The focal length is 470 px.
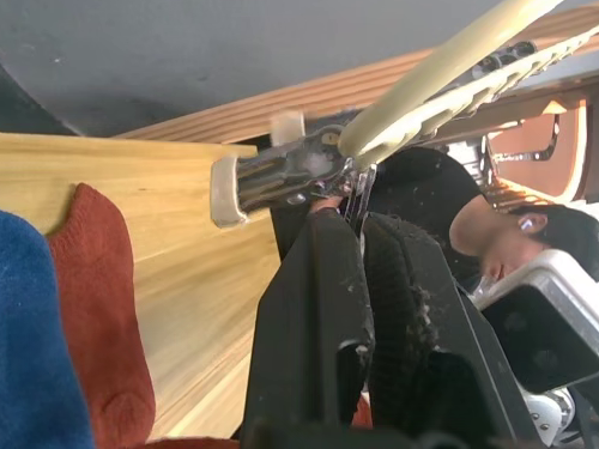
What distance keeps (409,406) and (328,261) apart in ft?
0.076

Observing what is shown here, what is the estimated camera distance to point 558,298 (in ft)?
0.537

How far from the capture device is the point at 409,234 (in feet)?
0.270

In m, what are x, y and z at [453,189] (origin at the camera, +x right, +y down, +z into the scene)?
(0.297, -0.067, 0.894)

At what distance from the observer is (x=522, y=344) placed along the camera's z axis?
17.1 centimetres

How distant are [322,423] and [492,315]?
0.456 feet

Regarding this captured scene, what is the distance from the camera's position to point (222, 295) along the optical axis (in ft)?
1.559

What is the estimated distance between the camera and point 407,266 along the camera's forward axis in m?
0.074

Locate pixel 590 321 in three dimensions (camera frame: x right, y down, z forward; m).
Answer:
(0.105, 0.035, 0.166)

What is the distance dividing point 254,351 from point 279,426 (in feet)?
0.041

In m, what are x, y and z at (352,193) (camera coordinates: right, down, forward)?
(0.012, -0.007, 0.103)

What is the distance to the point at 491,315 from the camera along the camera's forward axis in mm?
175

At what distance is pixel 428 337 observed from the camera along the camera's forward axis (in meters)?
0.063

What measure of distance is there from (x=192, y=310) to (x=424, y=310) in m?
0.381

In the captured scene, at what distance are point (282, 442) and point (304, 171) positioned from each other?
0.055 m

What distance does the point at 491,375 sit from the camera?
0.065 metres

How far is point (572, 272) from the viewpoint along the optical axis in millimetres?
174

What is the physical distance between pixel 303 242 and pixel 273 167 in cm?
2.5
